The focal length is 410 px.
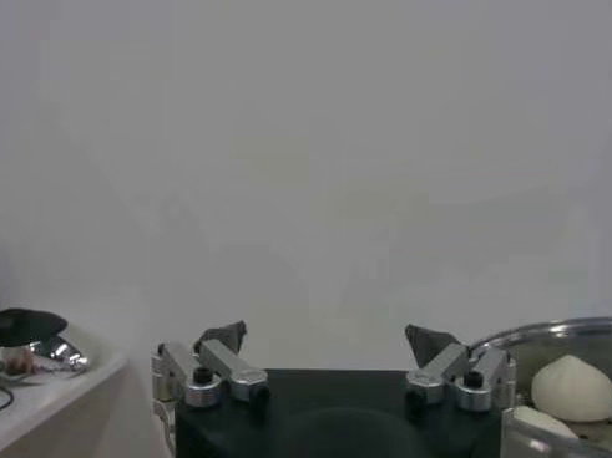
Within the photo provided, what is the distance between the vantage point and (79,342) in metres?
0.656

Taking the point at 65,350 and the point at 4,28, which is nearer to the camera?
the point at 65,350

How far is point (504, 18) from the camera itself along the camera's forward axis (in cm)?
61.2

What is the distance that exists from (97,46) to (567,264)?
2.746 feet

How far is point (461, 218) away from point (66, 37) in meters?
0.714

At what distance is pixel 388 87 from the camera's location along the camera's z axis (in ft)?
2.092

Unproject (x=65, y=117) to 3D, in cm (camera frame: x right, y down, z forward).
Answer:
(-40.6, -18.8, 69.3)

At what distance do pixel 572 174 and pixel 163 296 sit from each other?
0.684 m

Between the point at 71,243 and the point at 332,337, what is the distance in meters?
0.472

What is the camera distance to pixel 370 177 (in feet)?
2.135

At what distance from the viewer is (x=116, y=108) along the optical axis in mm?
683

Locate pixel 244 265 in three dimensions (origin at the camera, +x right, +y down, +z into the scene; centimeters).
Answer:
(-10.0, 6.1, 67.9)

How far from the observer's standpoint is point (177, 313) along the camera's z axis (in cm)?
69.4

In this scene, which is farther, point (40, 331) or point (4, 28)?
point (4, 28)

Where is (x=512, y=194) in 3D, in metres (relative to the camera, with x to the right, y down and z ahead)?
(0.323, -0.053, 0.632)

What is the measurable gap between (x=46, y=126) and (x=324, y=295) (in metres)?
0.550

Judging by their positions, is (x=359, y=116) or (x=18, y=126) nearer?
(x=359, y=116)

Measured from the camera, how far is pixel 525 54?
24.19 inches

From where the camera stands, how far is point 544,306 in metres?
0.639

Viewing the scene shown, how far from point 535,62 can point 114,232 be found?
72.5 centimetres

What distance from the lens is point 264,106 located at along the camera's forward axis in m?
0.658
